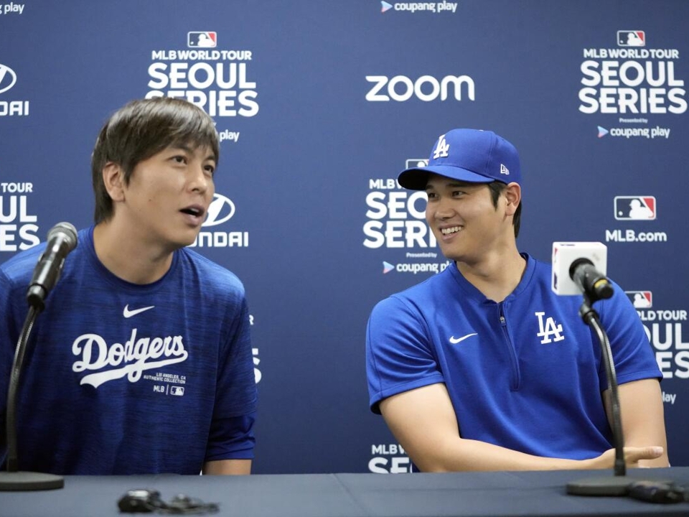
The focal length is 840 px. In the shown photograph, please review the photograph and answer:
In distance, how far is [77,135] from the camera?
2.79m

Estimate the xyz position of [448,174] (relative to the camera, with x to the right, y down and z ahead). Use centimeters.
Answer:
(25, -20, 200)

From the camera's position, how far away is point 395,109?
112 inches

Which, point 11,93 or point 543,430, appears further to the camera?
point 11,93

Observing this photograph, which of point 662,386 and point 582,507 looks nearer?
point 582,507

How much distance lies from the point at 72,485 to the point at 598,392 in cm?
118

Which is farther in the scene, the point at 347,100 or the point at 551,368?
the point at 347,100

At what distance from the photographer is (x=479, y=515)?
1.04 m

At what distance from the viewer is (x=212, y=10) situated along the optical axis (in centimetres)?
283

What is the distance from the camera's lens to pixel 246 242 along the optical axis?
2787 millimetres

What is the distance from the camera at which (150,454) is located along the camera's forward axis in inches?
66.4

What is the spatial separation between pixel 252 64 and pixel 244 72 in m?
0.04

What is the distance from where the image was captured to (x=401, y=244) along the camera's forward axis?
2812mm

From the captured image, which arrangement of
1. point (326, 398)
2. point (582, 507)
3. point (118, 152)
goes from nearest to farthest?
point (582, 507) → point (118, 152) → point (326, 398)

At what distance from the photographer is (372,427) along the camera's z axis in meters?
2.78

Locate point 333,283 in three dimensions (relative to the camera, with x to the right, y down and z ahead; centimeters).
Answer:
(-4, 8, 280)

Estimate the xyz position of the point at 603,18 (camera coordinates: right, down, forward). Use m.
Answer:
(0.89, -0.83, 2.91)

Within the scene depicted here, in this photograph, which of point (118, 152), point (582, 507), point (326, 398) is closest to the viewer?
point (582, 507)

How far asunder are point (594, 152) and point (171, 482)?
205 centimetres

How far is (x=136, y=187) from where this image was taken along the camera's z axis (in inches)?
66.5

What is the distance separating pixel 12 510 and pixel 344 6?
2.19m

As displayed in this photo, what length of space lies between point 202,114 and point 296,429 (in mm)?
1364

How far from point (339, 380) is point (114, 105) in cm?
118
